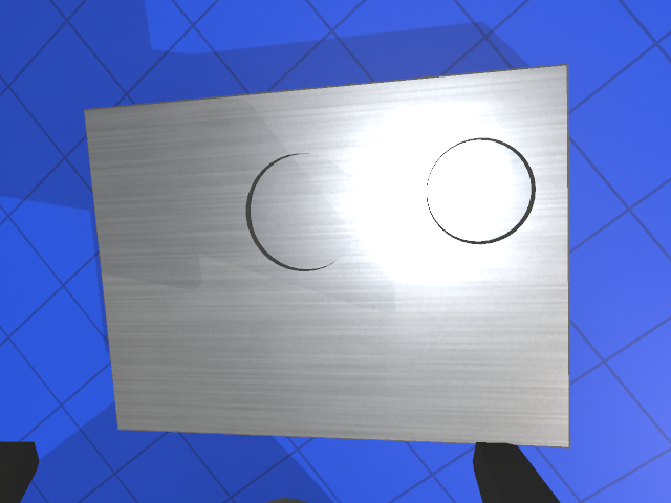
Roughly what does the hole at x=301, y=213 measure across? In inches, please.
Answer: 1
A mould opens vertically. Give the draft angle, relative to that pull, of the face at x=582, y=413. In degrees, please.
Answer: 90
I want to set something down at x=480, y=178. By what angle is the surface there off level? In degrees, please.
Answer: 0
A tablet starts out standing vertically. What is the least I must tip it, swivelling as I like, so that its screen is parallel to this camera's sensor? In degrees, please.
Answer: 76
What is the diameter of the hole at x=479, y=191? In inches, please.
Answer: 1
